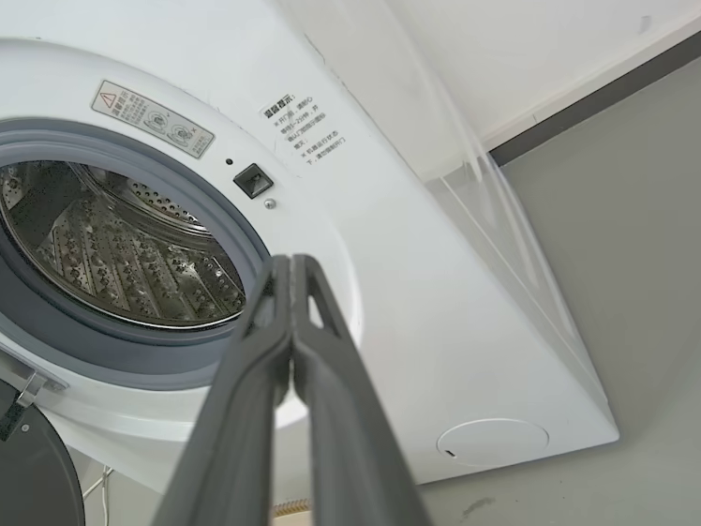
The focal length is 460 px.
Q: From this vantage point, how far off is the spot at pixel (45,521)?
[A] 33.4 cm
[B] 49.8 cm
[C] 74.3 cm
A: B
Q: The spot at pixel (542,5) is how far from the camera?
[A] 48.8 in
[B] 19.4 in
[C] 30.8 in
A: C
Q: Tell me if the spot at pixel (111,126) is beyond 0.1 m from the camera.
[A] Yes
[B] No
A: A
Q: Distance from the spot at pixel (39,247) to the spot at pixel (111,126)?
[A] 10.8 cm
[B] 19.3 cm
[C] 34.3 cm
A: C
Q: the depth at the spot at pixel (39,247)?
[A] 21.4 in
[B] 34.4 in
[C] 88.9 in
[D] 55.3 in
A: A
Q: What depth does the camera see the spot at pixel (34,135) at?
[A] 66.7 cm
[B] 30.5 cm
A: B
